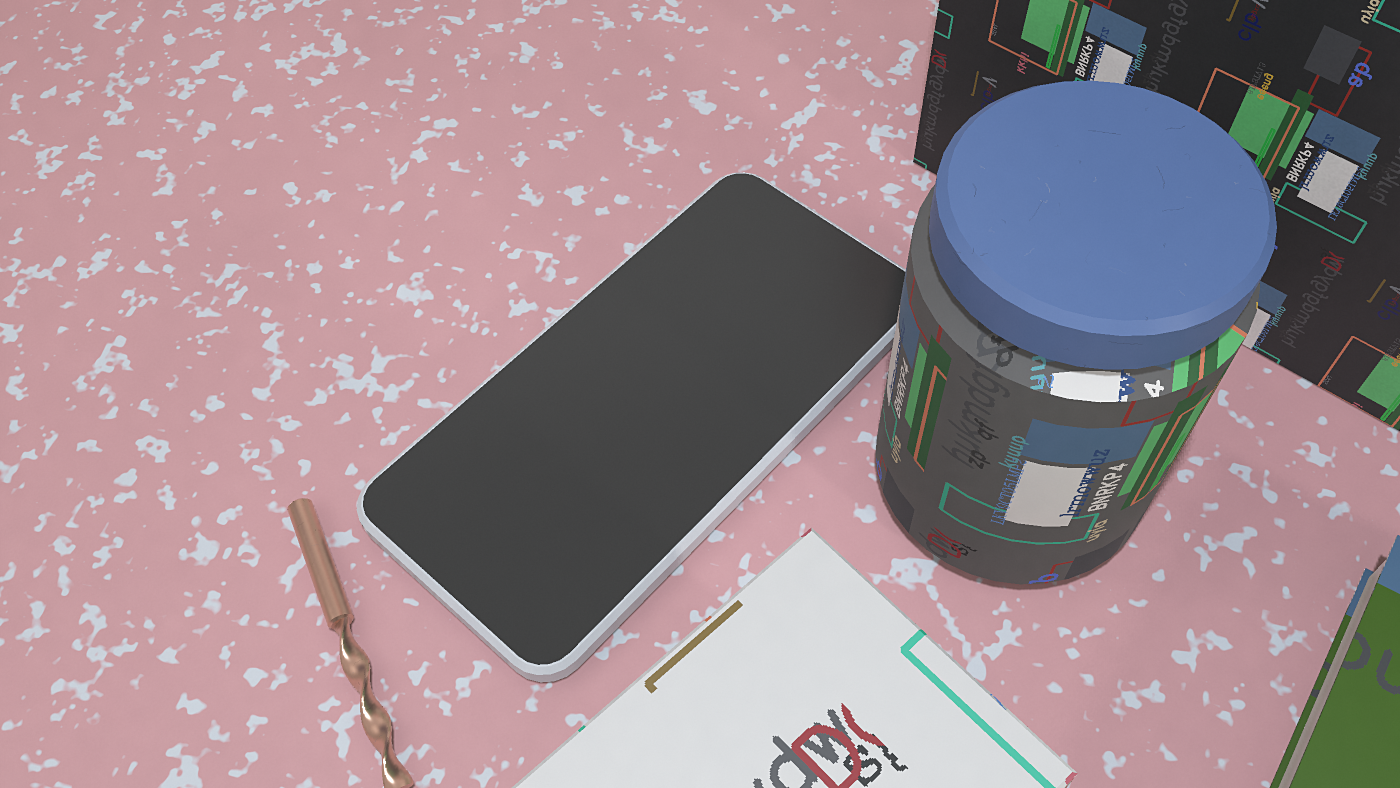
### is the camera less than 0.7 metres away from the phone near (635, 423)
Yes

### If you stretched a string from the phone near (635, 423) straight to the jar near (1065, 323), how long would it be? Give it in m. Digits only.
0.139

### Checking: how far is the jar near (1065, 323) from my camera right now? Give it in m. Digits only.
0.234

